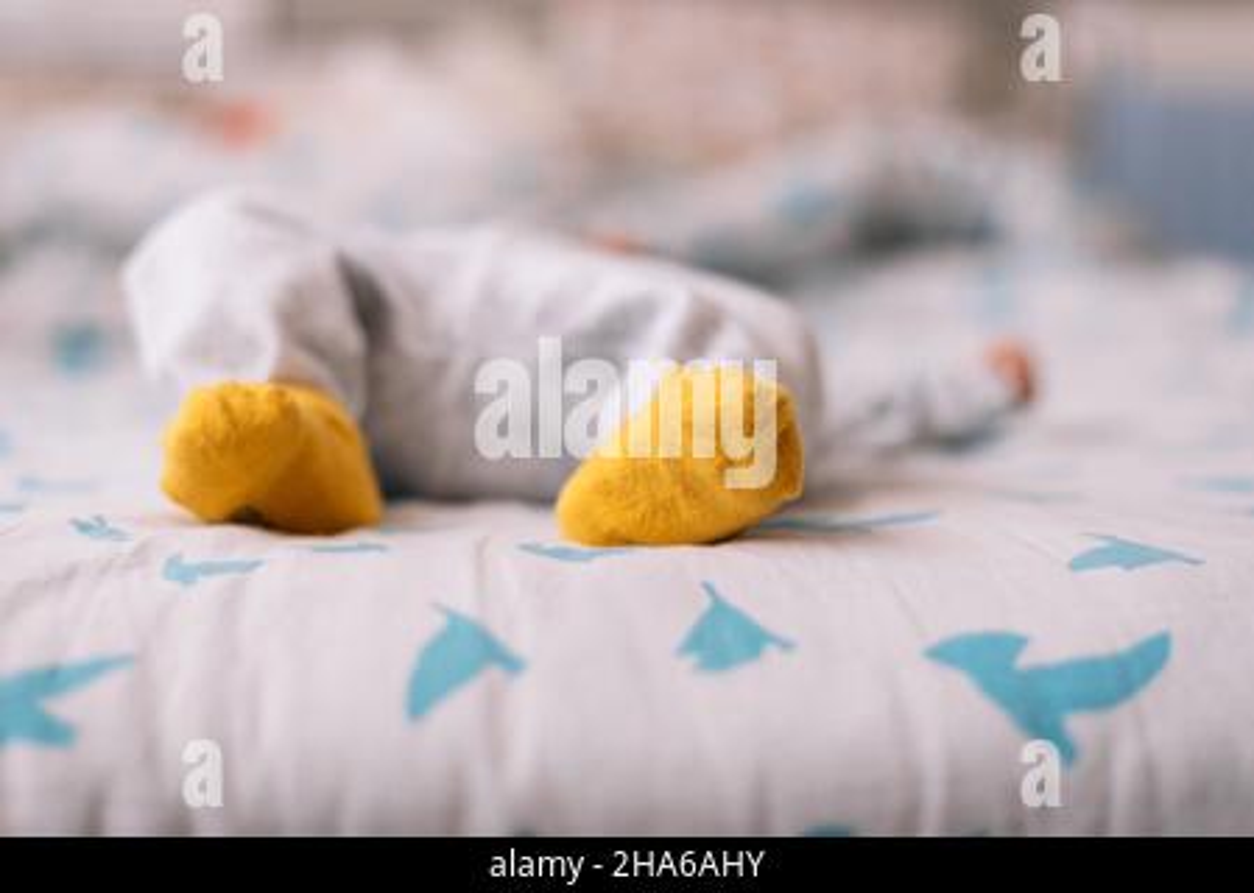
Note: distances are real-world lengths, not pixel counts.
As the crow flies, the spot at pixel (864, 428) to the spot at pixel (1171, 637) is 39.5 cm.
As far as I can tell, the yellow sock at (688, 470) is 72.0 cm from the camera.
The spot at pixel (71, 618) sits 65.0 cm from the camera.
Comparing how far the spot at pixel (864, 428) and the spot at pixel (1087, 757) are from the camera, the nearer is the spot at pixel (1087, 757).
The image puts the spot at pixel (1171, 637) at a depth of 66.7 cm.
